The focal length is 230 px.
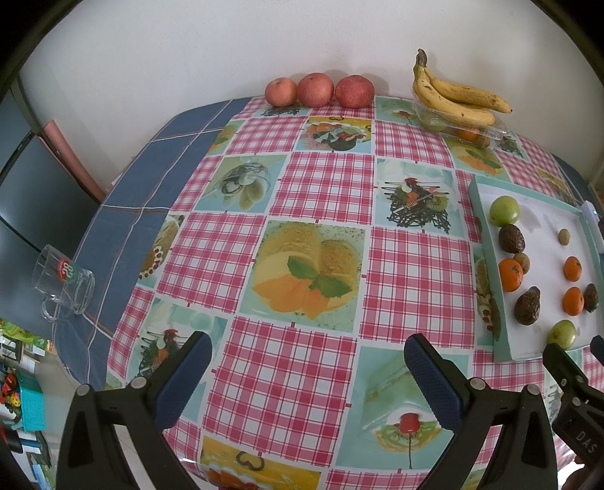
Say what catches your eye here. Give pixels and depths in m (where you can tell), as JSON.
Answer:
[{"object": "desk", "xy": [313, 196], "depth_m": 0.268}, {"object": "glass mug", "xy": [62, 284]}]

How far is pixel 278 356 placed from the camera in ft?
0.627

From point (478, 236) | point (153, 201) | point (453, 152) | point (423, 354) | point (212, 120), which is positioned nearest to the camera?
point (423, 354)

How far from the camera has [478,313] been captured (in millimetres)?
181

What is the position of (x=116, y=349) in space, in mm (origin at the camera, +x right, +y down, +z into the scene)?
(-235, 104, 202)

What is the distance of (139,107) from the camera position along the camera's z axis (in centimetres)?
47.2

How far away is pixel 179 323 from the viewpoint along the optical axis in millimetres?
217

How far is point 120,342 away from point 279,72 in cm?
58.3

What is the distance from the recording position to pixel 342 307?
20.6 centimetres

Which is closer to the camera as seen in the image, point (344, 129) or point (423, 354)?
point (423, 354)

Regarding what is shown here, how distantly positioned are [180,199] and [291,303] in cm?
24.0

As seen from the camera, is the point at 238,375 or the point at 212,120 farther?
the point at 212,120

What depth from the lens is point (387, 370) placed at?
174 millimetres

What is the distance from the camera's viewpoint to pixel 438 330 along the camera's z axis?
0.182m

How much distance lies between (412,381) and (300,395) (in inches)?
3.78

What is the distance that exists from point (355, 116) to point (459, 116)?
183mm

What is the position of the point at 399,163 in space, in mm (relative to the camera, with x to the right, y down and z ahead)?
(126, -138, 273)

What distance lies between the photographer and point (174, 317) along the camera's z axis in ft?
0.724
